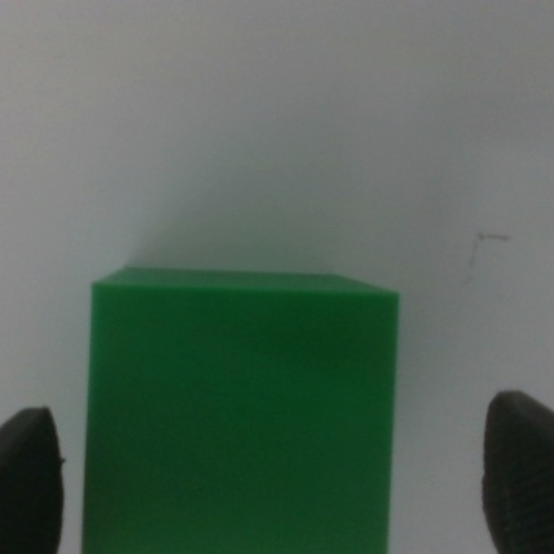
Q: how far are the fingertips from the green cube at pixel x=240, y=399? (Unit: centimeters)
1.1 cm

